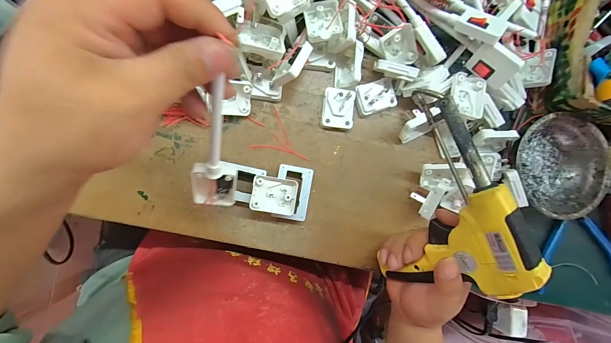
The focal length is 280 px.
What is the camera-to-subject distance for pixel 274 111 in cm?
33.1

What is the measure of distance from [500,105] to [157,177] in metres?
0.42

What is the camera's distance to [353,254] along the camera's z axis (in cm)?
34.2

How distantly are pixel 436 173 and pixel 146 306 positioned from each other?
0.34 metres

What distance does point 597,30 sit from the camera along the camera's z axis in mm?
352

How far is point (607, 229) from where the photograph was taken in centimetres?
37.5

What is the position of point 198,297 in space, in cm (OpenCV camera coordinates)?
(-10.5, 12.3, 27.2)

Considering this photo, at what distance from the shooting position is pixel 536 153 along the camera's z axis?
0.35 m

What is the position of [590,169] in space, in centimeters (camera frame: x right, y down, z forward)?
(36.6, -0.2, 35.6)

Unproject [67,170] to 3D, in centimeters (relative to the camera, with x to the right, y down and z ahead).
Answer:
(-12.2, 0.0, 14.2)

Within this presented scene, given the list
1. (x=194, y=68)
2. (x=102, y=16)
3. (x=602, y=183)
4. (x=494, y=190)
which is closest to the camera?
(x=102, y=16)

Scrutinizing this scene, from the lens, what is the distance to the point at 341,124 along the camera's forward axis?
1.091 ft

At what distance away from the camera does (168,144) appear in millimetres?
315

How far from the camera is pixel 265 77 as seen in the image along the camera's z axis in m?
0.32

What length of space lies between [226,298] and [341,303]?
21.6 cm

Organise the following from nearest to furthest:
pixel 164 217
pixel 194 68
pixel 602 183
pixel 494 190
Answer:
pixel 194 68, pixel 494 190, pixel 164 217, pixel 602 183

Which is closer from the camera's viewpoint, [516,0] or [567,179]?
[516,0]

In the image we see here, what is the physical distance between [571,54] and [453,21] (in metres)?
0.15

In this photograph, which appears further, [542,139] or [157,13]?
[542,139]

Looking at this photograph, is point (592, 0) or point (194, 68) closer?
point (194, 68)

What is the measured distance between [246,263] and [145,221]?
0.404ft

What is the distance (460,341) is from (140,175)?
2.415ft

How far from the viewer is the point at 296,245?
0.33m
